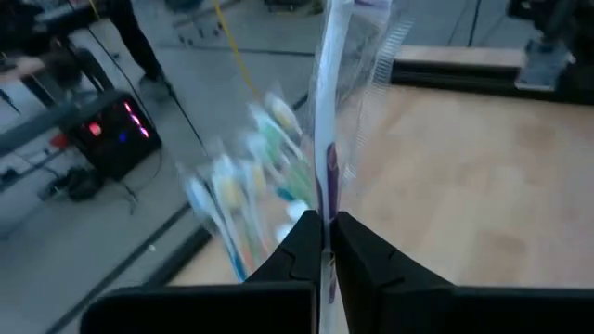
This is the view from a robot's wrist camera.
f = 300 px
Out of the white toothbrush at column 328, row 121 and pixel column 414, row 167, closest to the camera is the white toothbrush at column 328, row 121.
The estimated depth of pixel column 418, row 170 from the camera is 0.430 metres.
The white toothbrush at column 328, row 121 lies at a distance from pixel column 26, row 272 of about 2.347 metres.
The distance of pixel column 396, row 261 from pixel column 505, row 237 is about 0.335 metres.
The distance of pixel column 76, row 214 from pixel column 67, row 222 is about 0.067 metres.
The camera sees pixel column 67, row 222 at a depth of 1.970 metres.
